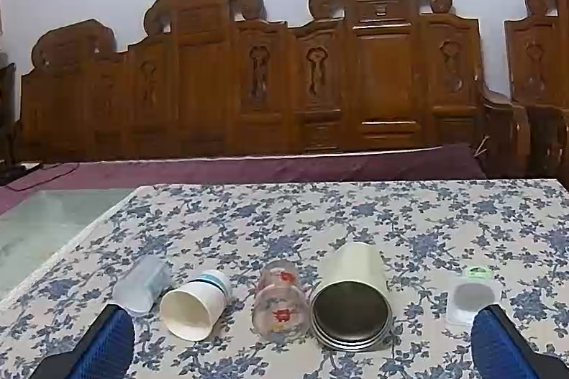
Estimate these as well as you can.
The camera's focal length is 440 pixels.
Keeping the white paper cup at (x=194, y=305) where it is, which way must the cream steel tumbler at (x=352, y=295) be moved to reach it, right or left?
Left.
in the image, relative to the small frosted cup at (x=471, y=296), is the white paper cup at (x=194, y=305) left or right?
Left.
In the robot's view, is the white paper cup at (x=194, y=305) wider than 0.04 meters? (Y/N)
Y.
